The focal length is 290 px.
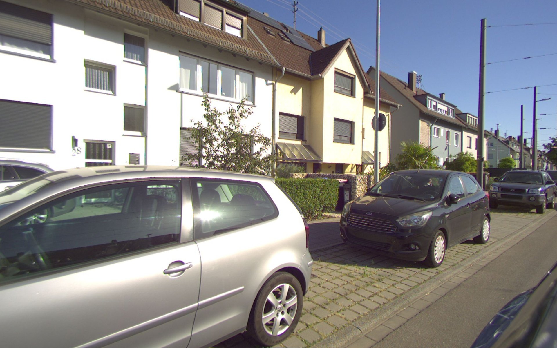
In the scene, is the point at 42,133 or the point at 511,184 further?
the point at 511,184

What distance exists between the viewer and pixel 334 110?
16.2 meters

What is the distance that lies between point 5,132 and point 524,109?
5519 cm

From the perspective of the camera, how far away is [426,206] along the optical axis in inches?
180

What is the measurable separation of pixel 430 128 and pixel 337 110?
15867 millimetres

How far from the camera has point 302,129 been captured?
1625cm

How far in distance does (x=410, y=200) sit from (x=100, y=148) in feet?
32.5

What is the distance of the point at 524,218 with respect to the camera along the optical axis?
9.39 m

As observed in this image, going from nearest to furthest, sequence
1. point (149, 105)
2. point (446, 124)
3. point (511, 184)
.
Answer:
point (149, 105) < point (511, 184) < point (446, 124)

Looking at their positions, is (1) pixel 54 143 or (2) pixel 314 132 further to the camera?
(2) pixel 314 132

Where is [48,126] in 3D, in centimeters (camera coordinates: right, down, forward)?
(-701, -132, 894)

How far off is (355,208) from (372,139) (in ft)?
55.4

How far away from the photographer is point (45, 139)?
8.90 metres

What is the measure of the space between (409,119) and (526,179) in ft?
47.1

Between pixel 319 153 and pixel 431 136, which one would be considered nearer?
pixel 319 153

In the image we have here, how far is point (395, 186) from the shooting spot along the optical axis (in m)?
5.69

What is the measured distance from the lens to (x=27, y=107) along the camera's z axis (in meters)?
8.63

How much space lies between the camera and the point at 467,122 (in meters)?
33.5

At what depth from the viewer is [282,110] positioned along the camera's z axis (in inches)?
589

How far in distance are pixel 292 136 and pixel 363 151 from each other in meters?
6.25

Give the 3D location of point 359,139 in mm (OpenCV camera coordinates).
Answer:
(5230, -1848, 17837)

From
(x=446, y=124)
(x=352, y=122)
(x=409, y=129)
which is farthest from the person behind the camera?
(x=446, y=124)

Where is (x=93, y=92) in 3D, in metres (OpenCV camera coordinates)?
(-6.12, -2.54, 9.74)
